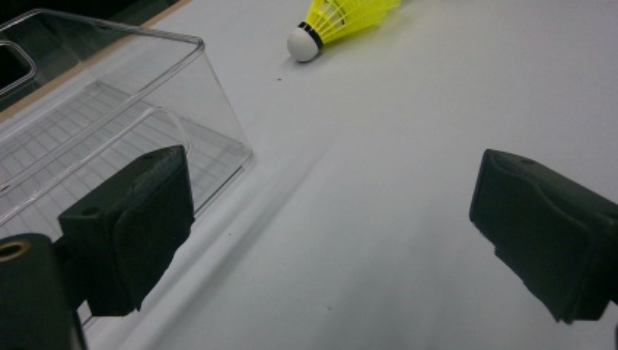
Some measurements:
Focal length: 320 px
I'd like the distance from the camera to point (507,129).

About 17.5 cm.

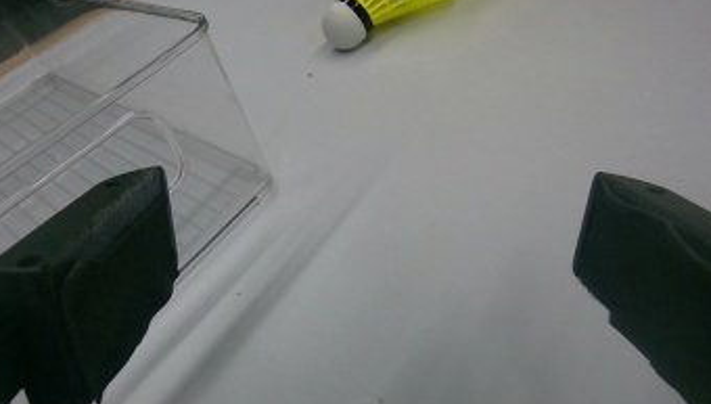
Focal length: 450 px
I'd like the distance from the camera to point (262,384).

About 14.3 cm.

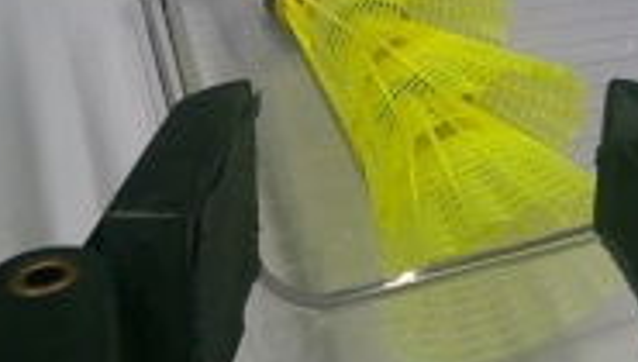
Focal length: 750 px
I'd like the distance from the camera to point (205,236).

About 7.2 cm.

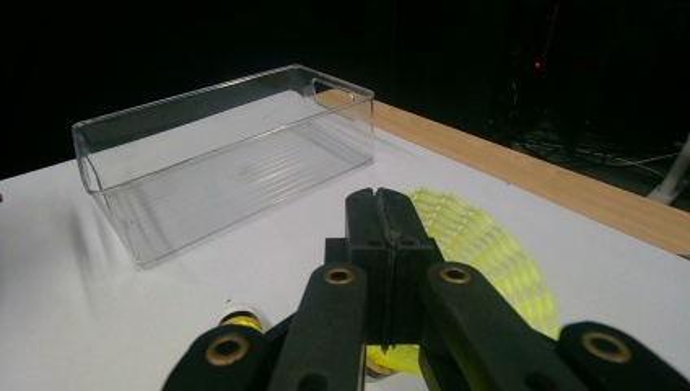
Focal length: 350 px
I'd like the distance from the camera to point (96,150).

About 35.4 cm.

